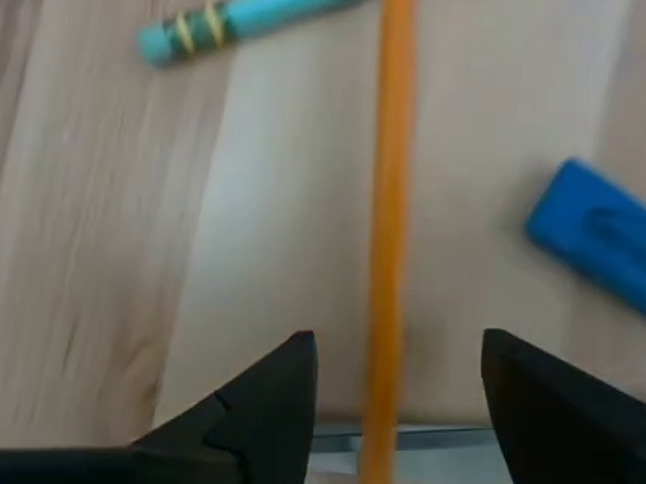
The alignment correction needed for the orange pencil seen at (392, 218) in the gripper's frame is 1 millimetre to the left and 27 millimetres up.
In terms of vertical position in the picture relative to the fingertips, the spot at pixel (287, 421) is further down.
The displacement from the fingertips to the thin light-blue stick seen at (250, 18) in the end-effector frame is 34 millimetres to the left, 70 millimetres up and 25 millimetres forward.
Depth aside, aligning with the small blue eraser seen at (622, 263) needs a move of 53 millimetres to the right and 17 millimetres up.
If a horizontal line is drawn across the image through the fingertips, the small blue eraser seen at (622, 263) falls above it.
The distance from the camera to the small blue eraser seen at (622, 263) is 116 millimetres.
